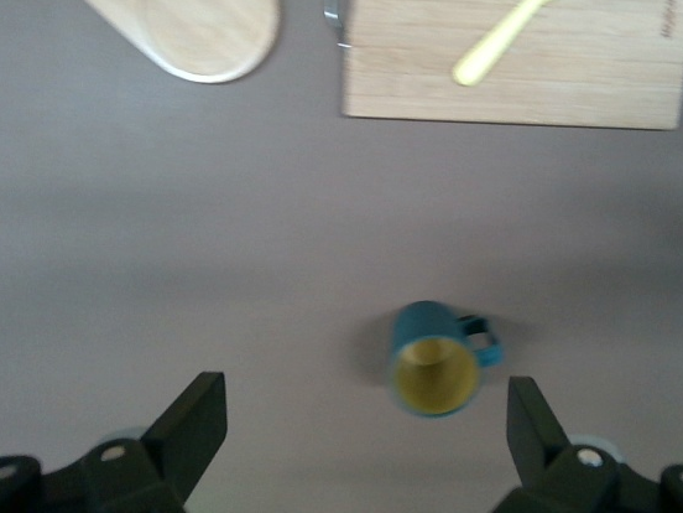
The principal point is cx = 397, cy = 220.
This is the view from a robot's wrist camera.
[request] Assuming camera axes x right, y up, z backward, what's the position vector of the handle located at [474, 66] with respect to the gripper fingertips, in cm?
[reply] (8.3, 20.9, -28.9)
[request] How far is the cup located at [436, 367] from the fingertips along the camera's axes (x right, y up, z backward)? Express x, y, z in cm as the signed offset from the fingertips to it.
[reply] (5.1, -9.0, -33.6)
